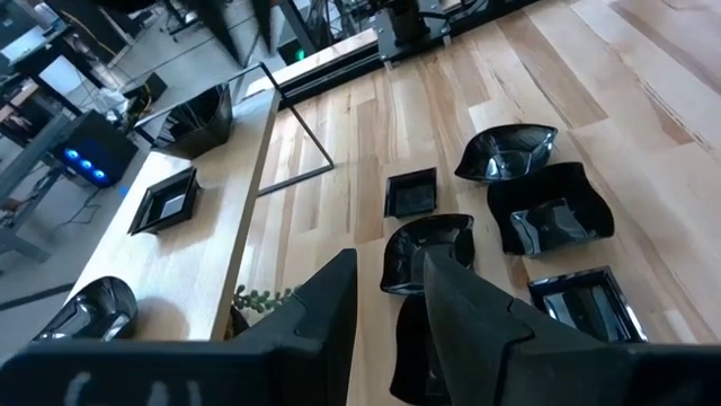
fingertip distance (the dark pot at (507, 152)) (cm)	34.2
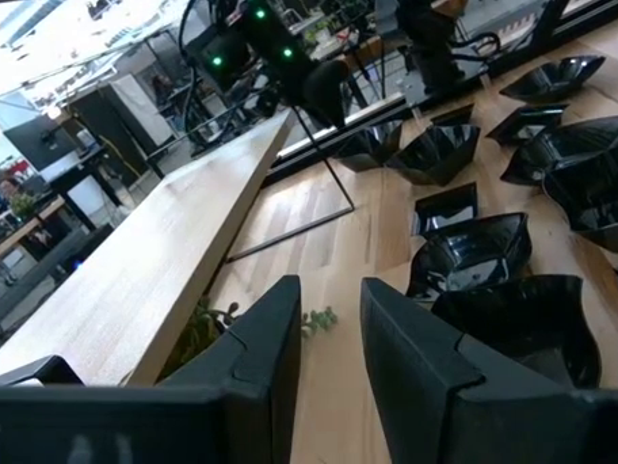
fingertip distance (the angular plate at (563, 145)) (cm)	37.2
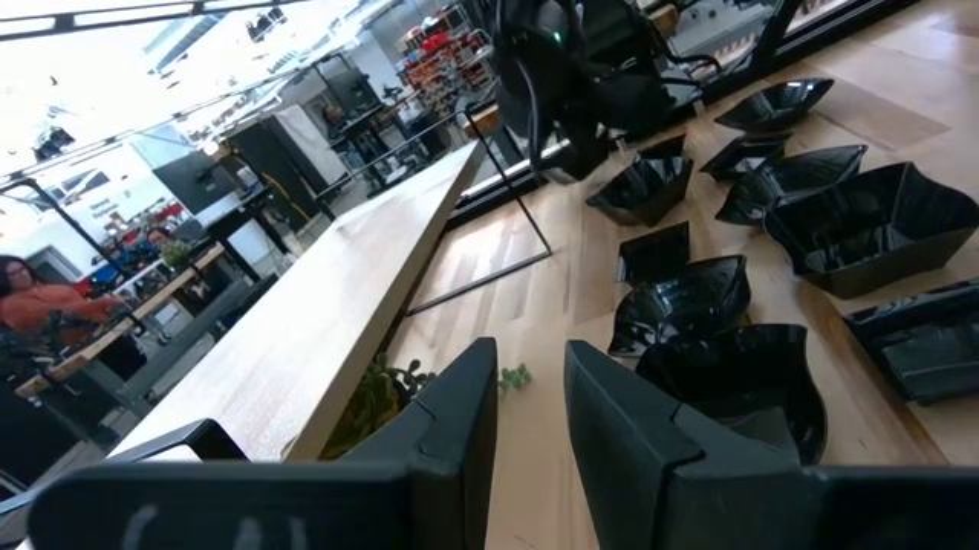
fingertip distance (the dark pot at (878, 229)) (cm)	33.3
